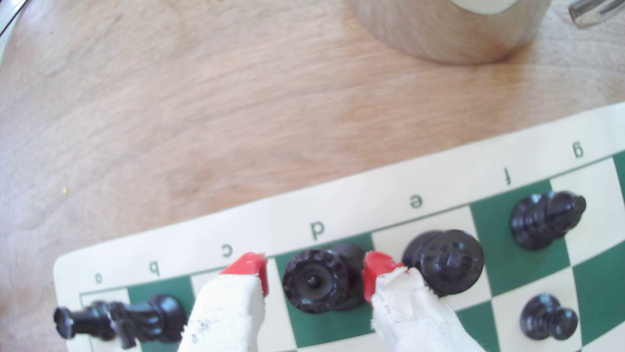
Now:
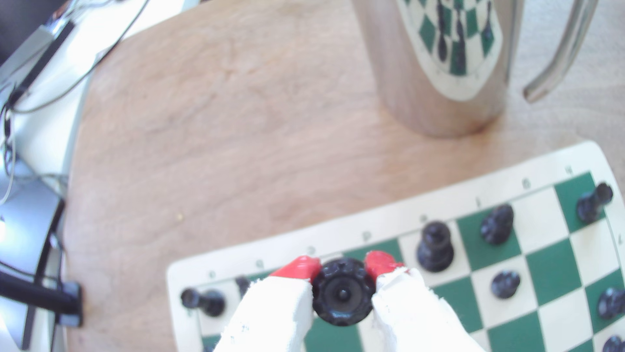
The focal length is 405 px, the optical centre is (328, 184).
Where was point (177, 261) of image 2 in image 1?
[63, 254]
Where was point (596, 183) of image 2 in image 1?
out of view
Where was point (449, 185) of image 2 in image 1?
[460, 145]
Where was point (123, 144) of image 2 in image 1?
[24, 96]
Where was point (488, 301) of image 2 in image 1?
[515, 338]
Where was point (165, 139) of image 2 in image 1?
[60, 83]
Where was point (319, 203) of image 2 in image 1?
[241, 170]
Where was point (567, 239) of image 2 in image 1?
out of view
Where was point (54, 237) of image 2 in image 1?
out of view
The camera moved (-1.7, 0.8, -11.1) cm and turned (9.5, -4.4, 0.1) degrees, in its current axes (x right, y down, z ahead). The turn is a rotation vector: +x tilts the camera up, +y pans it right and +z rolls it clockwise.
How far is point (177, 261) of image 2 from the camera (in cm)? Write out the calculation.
In image 1: (63, 254)
Lens distortion: too large to triangulate
Estimated depth ≈ 28.6 cm
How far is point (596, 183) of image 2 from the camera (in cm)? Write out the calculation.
In image 1: out of view, so can't triangulate
Estimated depth ≈ 22.5 cm
